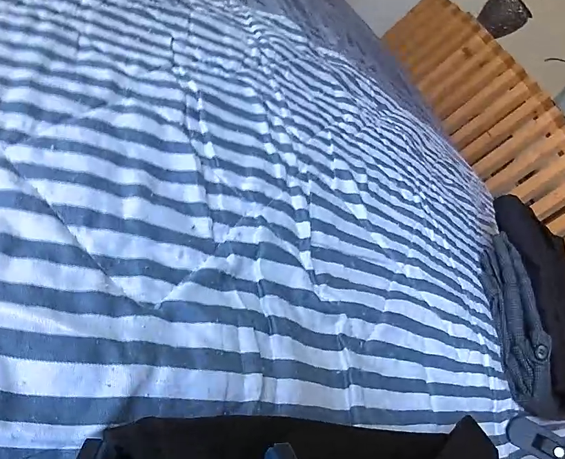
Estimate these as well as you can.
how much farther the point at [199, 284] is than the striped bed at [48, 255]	3 cm
